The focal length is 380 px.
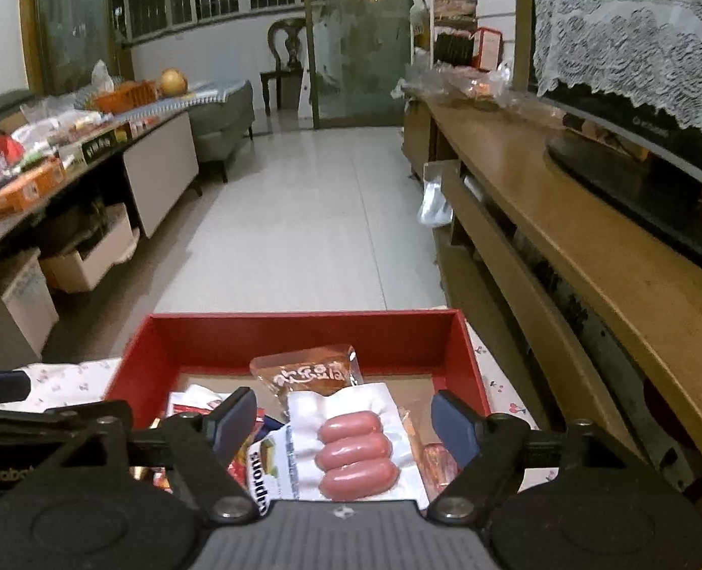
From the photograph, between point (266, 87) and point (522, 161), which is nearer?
point (522, 161)

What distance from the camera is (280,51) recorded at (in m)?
3.067

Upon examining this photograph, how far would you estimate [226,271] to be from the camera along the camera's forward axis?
3.395ft

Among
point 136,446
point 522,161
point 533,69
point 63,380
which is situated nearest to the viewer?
point 136,446

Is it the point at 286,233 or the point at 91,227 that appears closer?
the point at 91,227

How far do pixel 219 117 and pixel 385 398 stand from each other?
1523mm

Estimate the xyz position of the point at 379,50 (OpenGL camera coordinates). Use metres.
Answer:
(0.198, 1.613, -2.227)

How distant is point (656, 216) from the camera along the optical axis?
34.5 cm

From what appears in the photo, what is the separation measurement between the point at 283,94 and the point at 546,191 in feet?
10.703

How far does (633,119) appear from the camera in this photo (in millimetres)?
405

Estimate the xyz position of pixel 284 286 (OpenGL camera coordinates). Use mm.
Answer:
(-170, -3, -956)

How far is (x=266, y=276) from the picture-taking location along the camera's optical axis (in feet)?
3.286

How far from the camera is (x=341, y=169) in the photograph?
5.551ft

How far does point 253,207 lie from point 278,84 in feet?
7.606

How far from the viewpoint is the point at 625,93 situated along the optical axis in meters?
0.405

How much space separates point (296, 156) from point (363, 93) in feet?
2.982

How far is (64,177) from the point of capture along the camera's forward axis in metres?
0.597
